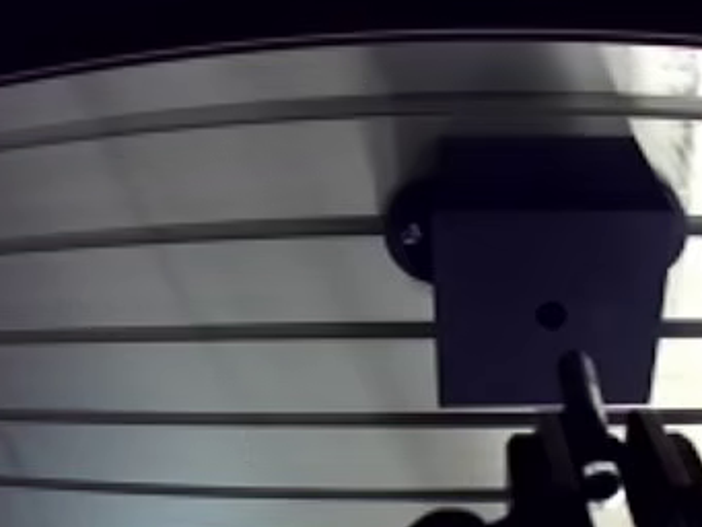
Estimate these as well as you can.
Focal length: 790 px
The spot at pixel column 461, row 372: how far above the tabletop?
7.1 centimeters
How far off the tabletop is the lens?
28.4 centimeters
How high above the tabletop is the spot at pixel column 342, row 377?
0.0 centimeters
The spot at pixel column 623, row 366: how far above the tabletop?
7.2 centimeters
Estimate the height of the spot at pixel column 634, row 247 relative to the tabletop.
7.1 centimeters
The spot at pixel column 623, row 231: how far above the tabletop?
7.1 centimeters
